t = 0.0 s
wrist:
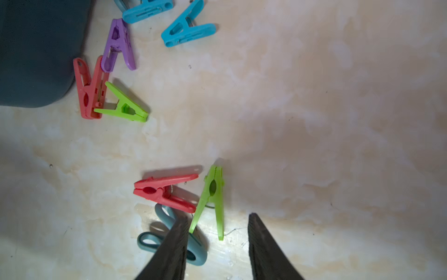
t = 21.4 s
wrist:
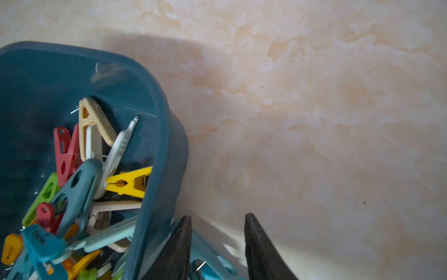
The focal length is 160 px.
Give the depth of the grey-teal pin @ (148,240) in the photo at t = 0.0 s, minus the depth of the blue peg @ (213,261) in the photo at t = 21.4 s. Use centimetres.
3.1 cm
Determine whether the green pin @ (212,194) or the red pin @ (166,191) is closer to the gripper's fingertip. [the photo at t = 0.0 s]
the green pin
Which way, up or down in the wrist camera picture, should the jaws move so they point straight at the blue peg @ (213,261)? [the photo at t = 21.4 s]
down
